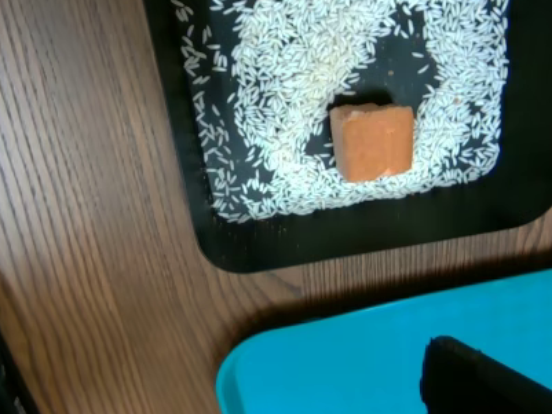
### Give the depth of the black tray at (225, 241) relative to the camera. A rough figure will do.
26 cm

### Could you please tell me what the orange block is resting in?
In the black tray, among white grains

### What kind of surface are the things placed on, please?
A brown wood-grain surface

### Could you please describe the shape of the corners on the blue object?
The visible corner of the blue object is rounded.

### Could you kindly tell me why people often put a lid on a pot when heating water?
A lid keeps the heat in, so the water boils sooner.

